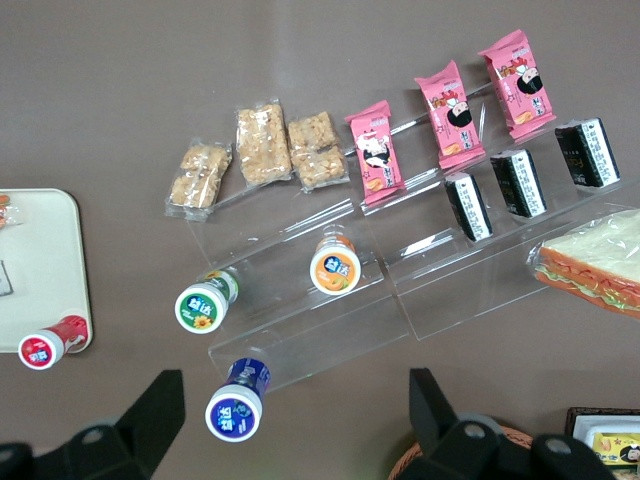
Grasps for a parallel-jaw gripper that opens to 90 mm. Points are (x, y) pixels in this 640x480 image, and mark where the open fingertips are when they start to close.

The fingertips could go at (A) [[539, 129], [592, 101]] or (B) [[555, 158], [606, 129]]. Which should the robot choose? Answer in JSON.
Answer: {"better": "B", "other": "slips"}

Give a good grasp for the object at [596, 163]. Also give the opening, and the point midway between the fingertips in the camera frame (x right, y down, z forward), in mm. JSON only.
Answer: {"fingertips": [[572, 190], [593, 115]], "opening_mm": 89, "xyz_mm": [307, -103, 454]}

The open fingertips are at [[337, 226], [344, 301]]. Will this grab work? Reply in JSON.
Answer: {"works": true}

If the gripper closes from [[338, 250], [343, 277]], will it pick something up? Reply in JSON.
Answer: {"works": false, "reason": "too_narrow"}

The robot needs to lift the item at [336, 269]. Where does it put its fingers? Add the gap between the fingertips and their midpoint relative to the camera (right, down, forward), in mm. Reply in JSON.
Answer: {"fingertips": [[303, 262], [367, 266]], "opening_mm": 74, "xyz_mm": [13, 28, 447]}

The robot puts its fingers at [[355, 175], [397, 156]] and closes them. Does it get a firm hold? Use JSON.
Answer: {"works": true}

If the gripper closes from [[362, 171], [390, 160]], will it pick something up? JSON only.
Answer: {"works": false, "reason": "too_narrow"}

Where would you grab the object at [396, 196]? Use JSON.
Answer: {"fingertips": [[351, 168], [399, 151]]}

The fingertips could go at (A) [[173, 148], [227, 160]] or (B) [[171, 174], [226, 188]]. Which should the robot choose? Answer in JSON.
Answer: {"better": "B", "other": "finger_hits_object"}

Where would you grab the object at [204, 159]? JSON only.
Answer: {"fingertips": [[170, 172], [228, 187]]}

